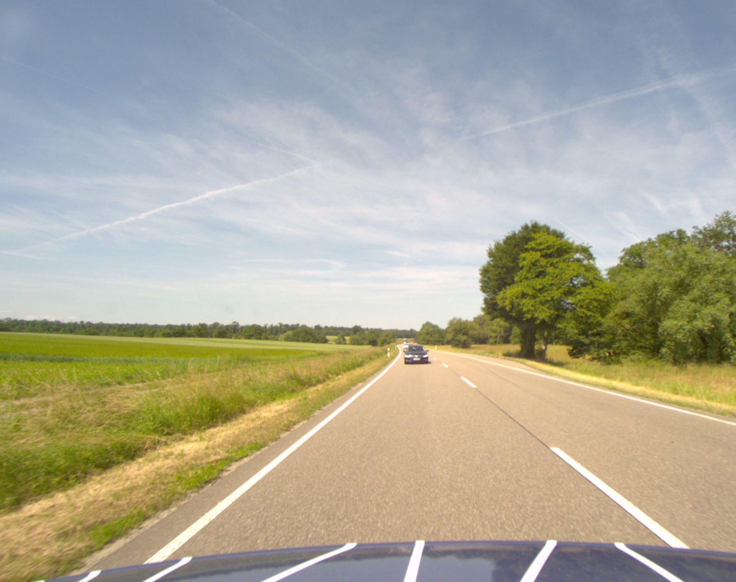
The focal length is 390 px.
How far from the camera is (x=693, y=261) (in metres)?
30.3

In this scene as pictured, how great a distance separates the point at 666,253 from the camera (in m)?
35.7

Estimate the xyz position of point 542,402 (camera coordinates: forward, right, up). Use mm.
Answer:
(9491, 4681, -2925)

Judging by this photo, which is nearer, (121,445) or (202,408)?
(121,445)

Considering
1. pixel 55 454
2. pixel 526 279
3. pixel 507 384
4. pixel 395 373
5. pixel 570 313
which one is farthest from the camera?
pixel 526 279

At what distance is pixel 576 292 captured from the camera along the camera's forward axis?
95.0 feet

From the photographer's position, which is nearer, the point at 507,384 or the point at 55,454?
the point at 55,454

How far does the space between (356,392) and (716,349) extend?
113ft

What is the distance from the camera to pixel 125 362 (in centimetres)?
2699

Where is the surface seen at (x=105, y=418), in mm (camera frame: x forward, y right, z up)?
(7083, -4392, -2211)

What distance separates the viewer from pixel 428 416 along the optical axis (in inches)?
329

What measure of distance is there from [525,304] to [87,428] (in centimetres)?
2962

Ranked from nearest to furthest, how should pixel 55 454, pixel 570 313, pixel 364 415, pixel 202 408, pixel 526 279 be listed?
pixel 55 454 → pixel 202 408 → pixel 364 415 → pixel 570 313 → pixel 526 279

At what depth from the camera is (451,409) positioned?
9105 millimetres

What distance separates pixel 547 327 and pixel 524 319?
3.15 meters

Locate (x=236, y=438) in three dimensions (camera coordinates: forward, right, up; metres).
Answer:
(7.26, -2.36, -2.72)

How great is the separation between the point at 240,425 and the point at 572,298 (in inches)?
1098

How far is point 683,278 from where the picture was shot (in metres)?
32.3

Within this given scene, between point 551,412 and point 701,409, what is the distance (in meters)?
3.64

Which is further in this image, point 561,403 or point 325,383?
point 325,383

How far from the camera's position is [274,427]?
7912 millimetres

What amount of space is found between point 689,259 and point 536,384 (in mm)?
27621

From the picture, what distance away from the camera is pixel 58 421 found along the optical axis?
19.6 feet
